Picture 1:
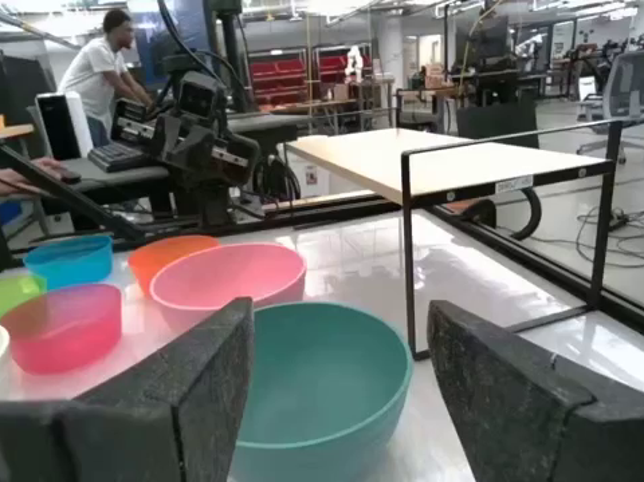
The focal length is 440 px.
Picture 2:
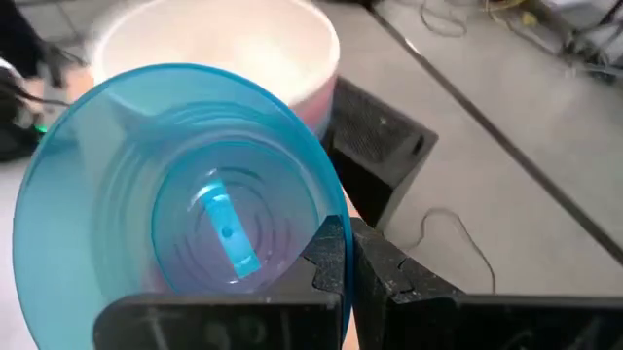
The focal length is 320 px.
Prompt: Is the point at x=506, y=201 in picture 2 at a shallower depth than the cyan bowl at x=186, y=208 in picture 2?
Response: No

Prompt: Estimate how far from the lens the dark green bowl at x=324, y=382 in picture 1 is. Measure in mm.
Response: Around 343 mm

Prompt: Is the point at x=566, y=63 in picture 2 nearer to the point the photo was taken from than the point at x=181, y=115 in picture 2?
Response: No

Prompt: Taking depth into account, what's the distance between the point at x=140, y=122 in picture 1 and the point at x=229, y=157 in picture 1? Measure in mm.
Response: Around 124 mm

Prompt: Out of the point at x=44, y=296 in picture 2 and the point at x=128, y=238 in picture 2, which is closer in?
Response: The point at x=44, y=296 in picture 2

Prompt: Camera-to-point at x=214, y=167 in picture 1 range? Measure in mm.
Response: Around 597 mm

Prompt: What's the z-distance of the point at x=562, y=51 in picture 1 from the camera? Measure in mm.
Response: Around 4042 mm

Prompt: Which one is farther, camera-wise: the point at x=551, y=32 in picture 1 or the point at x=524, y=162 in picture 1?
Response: The point at x=551, y=32 in picture 1

